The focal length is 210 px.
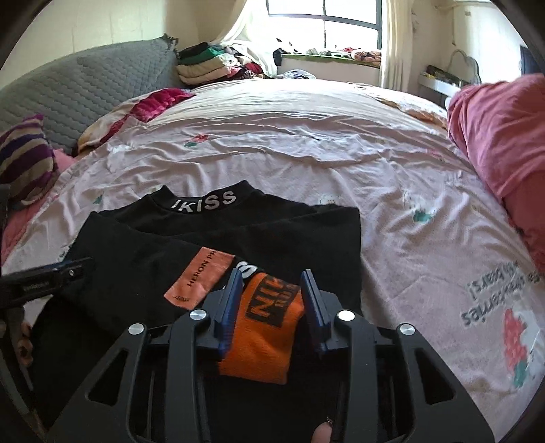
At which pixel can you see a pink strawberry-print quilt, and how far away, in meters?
[307, 150], 0.382 meters

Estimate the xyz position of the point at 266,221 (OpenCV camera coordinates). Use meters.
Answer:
(-0.005, -0.002, 0.242)

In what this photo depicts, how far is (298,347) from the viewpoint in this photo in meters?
0.131

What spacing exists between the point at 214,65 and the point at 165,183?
5.367 ft

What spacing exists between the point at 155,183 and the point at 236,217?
0.200 m

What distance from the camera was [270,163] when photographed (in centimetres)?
35.3

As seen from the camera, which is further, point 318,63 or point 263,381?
point 318,63

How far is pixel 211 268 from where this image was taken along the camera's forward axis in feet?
0.617

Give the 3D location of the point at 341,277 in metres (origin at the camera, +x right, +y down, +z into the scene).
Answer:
(0.061, 0.046, 0.170)

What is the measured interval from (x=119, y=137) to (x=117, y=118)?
10.74 inches

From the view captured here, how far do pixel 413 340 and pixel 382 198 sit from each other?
0.242 m

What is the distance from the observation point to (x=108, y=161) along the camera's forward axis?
43.4cm

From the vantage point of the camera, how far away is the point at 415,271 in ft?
0.584

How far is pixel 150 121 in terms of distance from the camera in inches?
27.93

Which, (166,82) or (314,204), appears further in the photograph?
(166,82)

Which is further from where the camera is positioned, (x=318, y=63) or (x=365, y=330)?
(x=318, y=63)

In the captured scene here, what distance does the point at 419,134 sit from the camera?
44.6 cm

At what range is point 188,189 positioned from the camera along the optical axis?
1.038 ft
